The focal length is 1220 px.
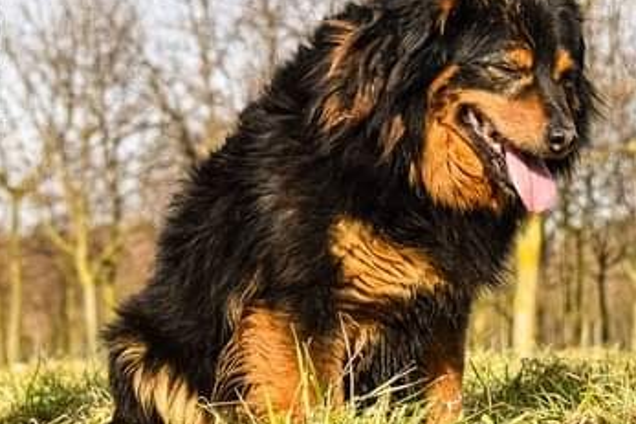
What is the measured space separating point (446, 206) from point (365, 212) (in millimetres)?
268

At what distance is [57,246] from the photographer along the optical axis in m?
26.7

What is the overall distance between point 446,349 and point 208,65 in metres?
19.9

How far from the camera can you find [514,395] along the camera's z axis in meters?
3.89

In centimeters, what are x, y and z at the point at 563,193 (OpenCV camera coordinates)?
(412, -32, 2105)

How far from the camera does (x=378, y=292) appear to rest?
10.8 feet

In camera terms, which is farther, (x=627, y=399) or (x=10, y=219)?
(x=10, y=219)

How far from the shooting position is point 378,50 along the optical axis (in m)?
3.52

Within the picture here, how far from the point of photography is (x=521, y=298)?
16.2m

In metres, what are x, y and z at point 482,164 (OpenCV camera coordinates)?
(0.48, -0.14, 3.61)

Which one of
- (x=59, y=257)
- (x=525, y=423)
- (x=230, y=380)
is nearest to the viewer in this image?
(x=525, y=423)

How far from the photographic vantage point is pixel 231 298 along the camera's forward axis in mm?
3309

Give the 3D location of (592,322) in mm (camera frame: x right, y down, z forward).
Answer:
(6898, 2747, 31734)

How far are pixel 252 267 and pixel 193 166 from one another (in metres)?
0.58

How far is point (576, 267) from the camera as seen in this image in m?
25.9

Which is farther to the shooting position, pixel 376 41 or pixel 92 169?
pixel 92 169

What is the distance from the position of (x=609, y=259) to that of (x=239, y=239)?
80.0 ft

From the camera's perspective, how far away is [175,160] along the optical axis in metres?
24.1

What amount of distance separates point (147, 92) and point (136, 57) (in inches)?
32.9

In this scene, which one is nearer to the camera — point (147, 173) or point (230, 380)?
point (230, 380)

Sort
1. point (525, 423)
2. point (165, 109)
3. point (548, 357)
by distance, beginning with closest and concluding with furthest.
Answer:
point (525, 423), point (548, 357), point (165, 109)

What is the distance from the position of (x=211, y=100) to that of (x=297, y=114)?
19.4 m

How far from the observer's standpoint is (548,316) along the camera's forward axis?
33.3 m
